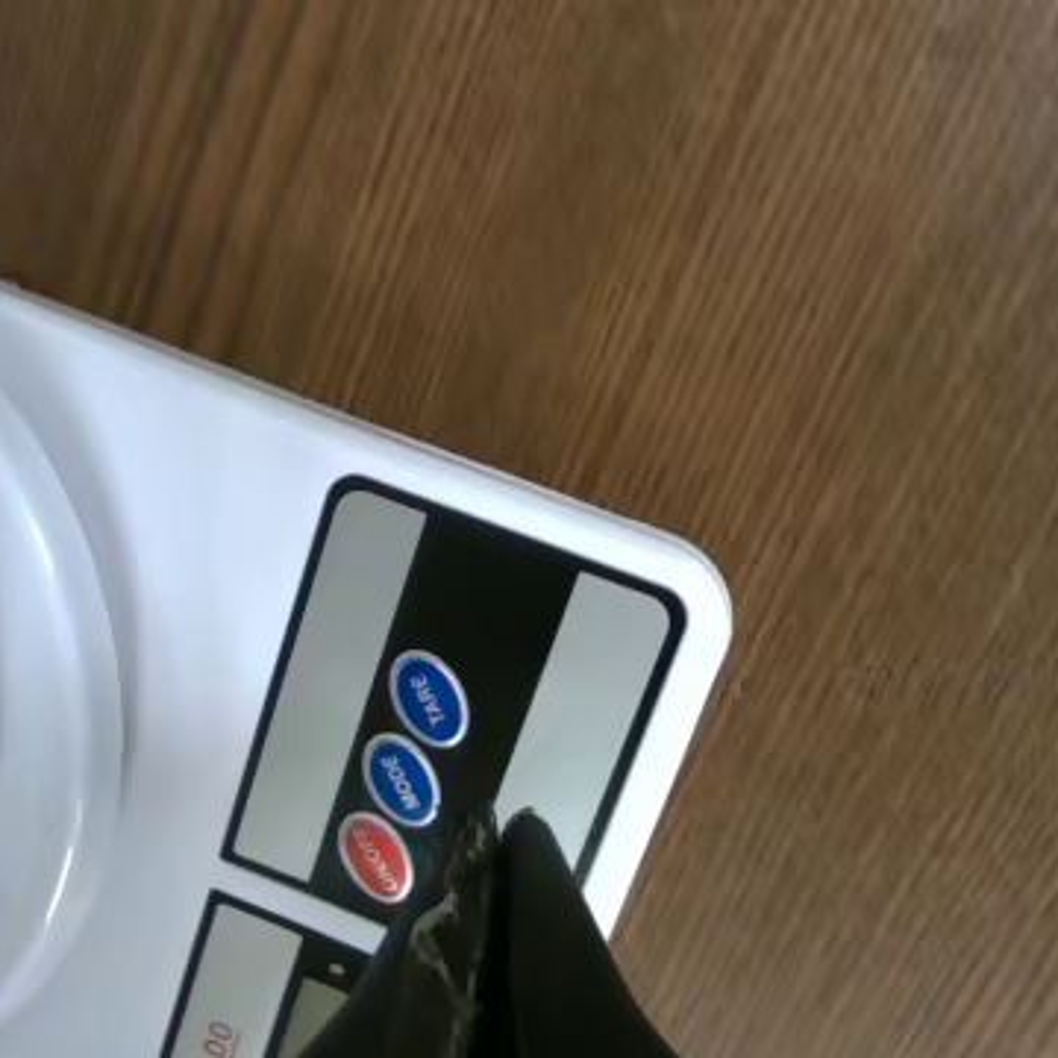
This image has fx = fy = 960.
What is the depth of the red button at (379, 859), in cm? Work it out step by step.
True size ≈ 1.5 cm
Endpoints: (343, 823), (409, 890)
Size in pixels = sqrt((409 - 343)^2 + (890 - 823)^2) = 94 px
Depth = focal length * true size / size in pixels = 960 * 1.5 / 94 = 15.3 cm
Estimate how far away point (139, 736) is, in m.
0.158
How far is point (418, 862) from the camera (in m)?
0.150
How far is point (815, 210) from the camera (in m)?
0.141
